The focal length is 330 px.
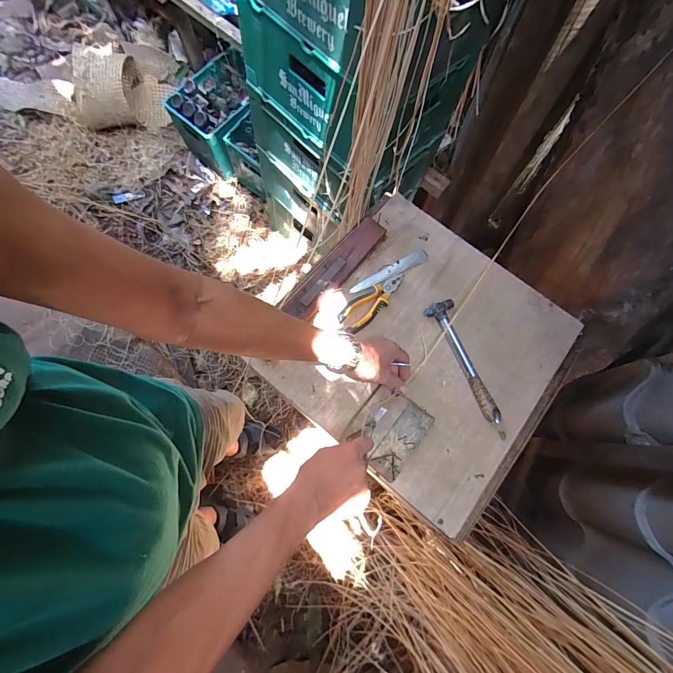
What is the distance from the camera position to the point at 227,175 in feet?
4.987

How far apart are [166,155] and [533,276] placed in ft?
5.346

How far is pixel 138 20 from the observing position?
1.809 metres

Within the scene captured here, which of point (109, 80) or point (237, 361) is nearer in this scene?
point (237, 361)

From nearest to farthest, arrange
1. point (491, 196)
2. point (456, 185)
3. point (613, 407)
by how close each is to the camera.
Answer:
1. point (613, 407)
2. point (491, 196)
3. point (456, 185)

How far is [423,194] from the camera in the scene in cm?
117.2

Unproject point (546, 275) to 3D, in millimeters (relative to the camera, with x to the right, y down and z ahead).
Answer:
(500, -146, 794)

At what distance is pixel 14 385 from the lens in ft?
0.673

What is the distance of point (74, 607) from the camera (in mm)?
235

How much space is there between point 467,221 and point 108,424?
1094 millimetres

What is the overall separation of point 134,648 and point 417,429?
16.64 inches

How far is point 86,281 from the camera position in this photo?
0.239 meters

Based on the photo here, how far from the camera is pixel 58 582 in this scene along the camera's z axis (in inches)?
8.86

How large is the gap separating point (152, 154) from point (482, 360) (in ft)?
5.652

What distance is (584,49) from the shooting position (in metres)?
0.613

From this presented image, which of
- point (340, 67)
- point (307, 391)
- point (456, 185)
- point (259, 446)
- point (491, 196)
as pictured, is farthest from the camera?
point (259, 446)

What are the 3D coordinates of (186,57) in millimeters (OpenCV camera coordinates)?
(-776, -1447, 1732)

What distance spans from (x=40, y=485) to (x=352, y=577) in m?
1.116

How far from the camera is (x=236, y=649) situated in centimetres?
93.9

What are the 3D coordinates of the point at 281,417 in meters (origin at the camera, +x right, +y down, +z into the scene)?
(-0.207, 0.303, 1.253)

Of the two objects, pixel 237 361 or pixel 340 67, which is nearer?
pixel 340 67

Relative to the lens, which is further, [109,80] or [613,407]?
[109,80]

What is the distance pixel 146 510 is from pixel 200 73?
177.3 cm
